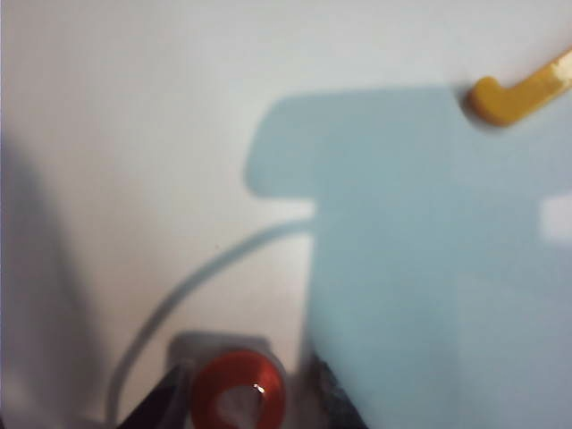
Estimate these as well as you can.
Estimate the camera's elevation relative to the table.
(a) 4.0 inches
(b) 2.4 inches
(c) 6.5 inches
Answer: a
